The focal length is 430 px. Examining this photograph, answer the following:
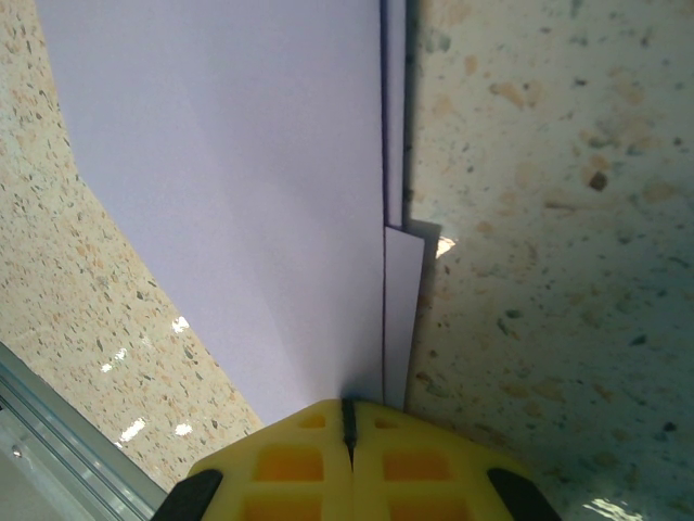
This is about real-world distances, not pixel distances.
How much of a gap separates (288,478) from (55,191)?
0.118 m

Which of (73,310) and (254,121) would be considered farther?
(73,310)

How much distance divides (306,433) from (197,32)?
74 mm

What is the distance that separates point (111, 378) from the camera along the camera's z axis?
164mm

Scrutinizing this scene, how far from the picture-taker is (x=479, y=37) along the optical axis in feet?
0.173

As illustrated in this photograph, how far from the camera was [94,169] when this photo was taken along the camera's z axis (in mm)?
114

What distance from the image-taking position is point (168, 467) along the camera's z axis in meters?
0.166

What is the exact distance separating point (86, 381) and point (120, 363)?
4.4 centimetres

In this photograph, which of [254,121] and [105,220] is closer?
[254,121]

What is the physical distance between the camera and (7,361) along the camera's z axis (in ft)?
0.819

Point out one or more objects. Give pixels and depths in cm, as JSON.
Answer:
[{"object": "paper", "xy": [249, 163], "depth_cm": 8.0}]

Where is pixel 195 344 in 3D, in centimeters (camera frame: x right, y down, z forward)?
(-4.3, 2.2, 11.9)

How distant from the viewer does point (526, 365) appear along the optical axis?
6.6cm

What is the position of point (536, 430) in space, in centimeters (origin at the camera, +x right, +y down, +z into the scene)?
(3.1, 2.7, 6.9)

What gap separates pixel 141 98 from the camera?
3.62 inches

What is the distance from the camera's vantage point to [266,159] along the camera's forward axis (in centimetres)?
7.7

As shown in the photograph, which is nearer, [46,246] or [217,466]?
[217,466]
